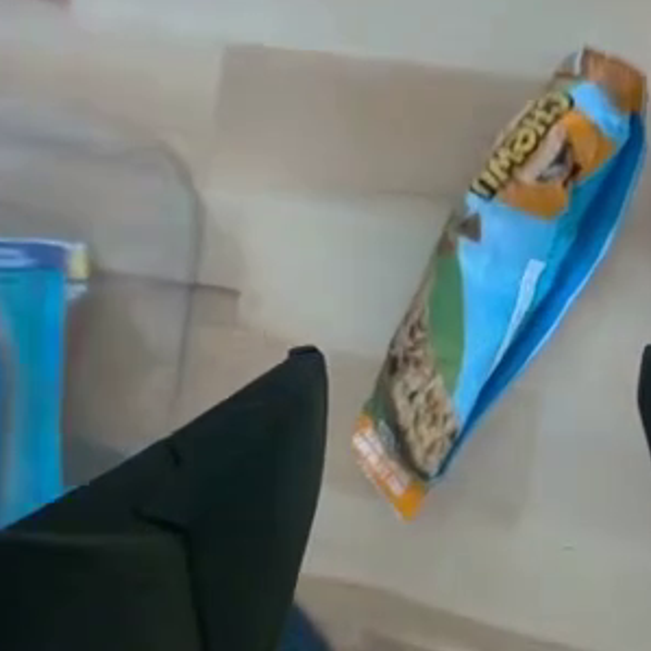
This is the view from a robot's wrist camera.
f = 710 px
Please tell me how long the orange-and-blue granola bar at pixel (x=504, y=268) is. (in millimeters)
129 mm
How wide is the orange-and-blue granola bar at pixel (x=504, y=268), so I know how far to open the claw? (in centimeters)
4.0 cm
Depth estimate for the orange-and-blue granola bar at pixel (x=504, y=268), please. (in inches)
7.2 in
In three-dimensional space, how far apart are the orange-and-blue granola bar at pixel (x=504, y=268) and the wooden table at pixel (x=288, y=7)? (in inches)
4.0 in
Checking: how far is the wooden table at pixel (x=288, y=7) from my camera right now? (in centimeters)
20.8 cm
